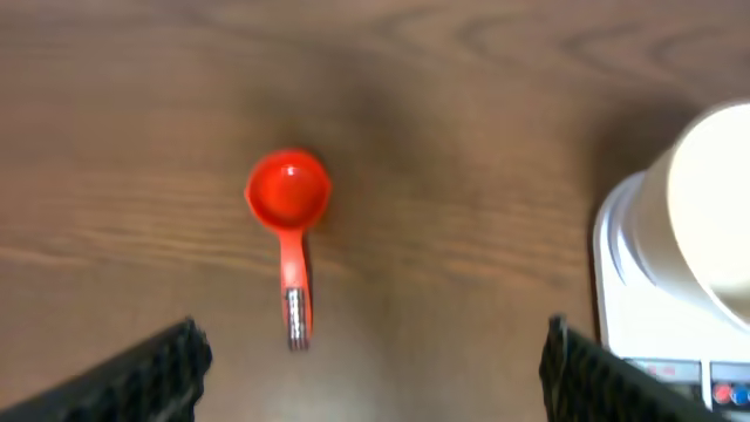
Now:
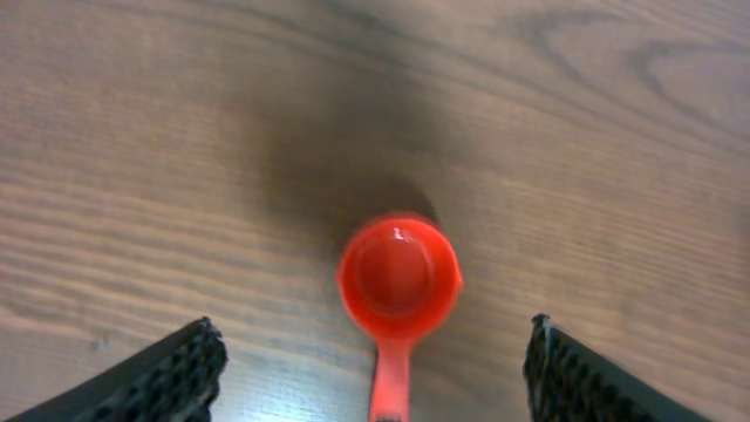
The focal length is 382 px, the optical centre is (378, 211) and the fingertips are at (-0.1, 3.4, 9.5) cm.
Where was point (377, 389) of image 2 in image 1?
[282, 267]
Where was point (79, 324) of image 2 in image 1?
[87, 256]
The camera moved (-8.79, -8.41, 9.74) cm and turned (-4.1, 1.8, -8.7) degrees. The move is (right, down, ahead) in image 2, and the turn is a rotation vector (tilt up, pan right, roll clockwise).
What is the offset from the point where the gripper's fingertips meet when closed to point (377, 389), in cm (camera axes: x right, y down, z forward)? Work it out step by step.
Match in image 1: (282, 267)
Lens distortion: small
With the camera's turn undone = (282, 267) rotated by (4.1, -1.8, 8.7) degrees = (265, 224)
Parallax in y = 224 - 389 = -165 px
Pixels from centre = 224 - 211 = 13 px
Depth = (focal length · move down - pixels from centre · move ahead) / parallax = (382 · (-8.41) - 13 · 9.74) / (-165) = (-3212.62 - 126.62) / (-165) = -3339.24 / (-165) = 20.2 cm
Right of the camera = (x - centre x) · depth / focal length = (377 - 378) · 20.2 / 382 = -0.1 cm
Down from the camera = (y - centre y) · depth / focal length = (389 - 211) · 20.2 / 382 = 9.4 cm
Offset = (right, down, depth) - fingertips = (-0.1, 9.4, 20.2) - (-0.1, 3.4, 9.5) = (0.0, 6.0, 10.7) cm
Between the fingers? no
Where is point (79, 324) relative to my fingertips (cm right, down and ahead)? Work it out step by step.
Match in image 1: (87, 256)
Lens distortion: small
With the camera's turn undone = (87, 256) rotated by (4.1, -1.8, 8.7) degrees = (67, 183)
Parallax in y = 183 - 324 = -141 px
Pixels from centre = 183 - 211 = -28 px
Depth = (focal length · move down - pixels from centre · move ahead) / parallax = (382 · (-8.41) - (-28) · 9.74) / (-141) = (-3212.62 - (-272.72)) / (-141) = -2939.9 / (-141) = 20.9 cm
Right of the camera ≈ -16.6 cm
Down from the camera ≈ 6.2 cm
Offset = (right, down, depth) - fingertips = (-16.6, 6.2, 20.9) - (-0.1, 3.4, 9.5) = (-16.5, 2.8, 11.4) cm
Between the fingers? no
